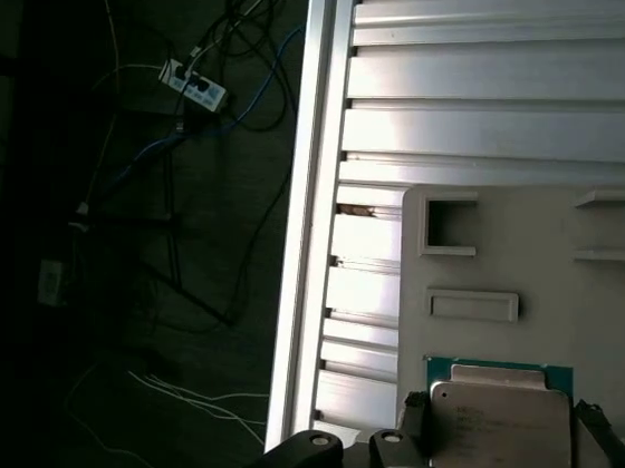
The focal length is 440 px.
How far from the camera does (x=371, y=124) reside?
323 mm

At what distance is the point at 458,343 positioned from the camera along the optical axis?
27.2 cm

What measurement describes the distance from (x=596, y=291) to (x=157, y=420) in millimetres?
1186

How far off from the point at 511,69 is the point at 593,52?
4.6 cm

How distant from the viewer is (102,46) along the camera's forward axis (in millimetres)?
1308

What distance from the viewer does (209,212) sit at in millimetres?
1160

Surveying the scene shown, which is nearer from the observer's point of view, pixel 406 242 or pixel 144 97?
pixel 406 242

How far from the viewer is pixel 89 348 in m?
1.26

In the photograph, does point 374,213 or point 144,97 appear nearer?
point 374,213

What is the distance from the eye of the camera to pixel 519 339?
0.27 m

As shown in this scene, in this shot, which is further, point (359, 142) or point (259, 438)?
point (259, 438)

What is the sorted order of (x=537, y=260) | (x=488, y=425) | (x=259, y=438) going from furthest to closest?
(x=259, y=438) > (x=537, y=260) > (x=488, y=425)

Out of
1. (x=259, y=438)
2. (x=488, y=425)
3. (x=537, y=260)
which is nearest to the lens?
(x=488, y=425)

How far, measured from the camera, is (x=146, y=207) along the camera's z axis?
1220 millimetres

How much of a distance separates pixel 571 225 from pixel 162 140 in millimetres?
1133

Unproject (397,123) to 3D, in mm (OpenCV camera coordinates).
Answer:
(60, -79, 318)

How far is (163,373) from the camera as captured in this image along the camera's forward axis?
117.1cm

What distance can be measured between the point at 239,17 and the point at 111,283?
0.81 meters

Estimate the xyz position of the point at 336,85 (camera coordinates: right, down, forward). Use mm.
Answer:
(17, -109, 328)

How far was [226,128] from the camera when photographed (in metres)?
1.17

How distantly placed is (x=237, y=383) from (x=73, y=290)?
59.4cm

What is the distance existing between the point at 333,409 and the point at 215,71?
1.06 metres

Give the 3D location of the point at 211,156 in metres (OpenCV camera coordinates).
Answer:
(-0.267, -0.205, 1.169)
